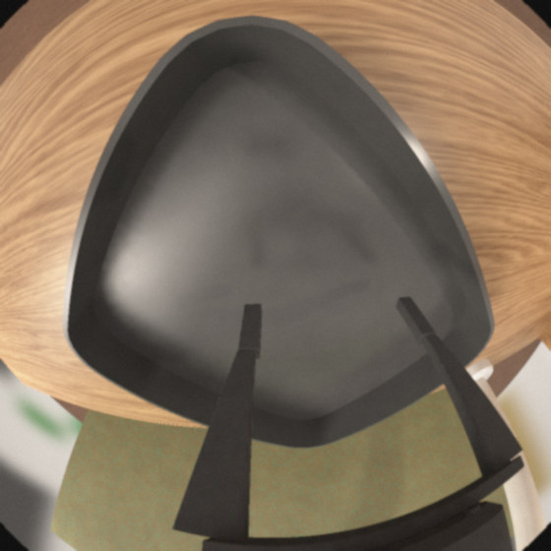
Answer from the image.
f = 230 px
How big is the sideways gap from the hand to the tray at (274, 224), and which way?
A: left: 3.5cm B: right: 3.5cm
A
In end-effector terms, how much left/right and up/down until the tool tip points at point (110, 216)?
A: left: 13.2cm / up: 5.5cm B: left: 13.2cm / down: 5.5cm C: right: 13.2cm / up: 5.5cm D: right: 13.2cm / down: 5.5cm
A
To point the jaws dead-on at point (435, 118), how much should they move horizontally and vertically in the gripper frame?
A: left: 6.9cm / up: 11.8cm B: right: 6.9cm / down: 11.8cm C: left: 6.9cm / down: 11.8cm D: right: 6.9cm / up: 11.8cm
D
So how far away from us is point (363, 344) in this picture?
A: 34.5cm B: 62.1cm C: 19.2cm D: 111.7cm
C
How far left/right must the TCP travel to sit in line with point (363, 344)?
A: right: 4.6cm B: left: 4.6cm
A
